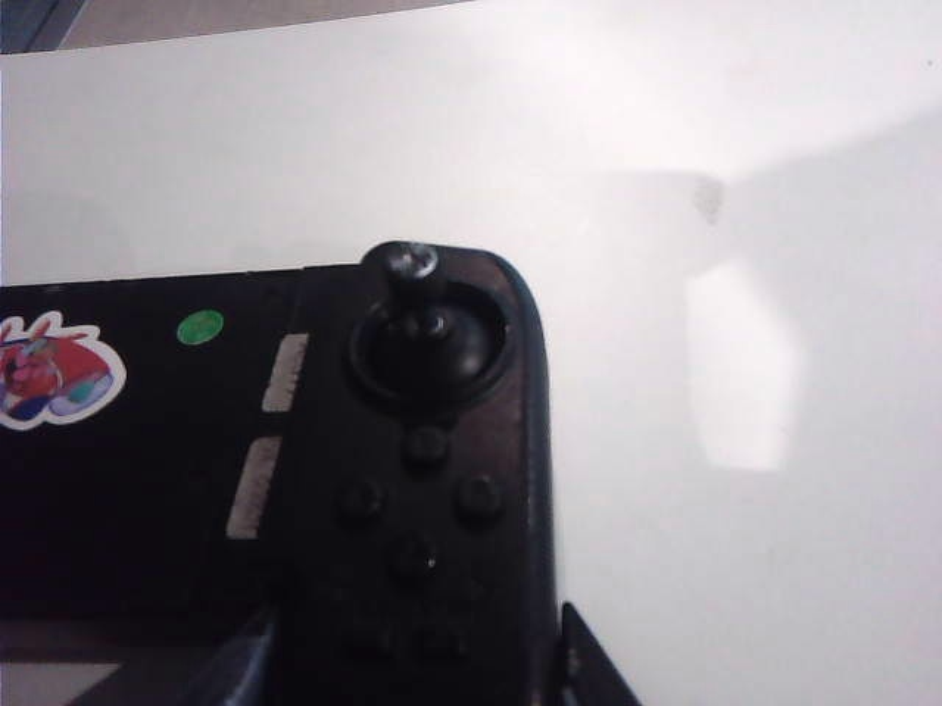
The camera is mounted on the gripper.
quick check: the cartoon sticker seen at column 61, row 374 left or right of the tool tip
Left.

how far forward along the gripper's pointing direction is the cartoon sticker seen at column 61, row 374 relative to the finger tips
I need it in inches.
2.1 in.

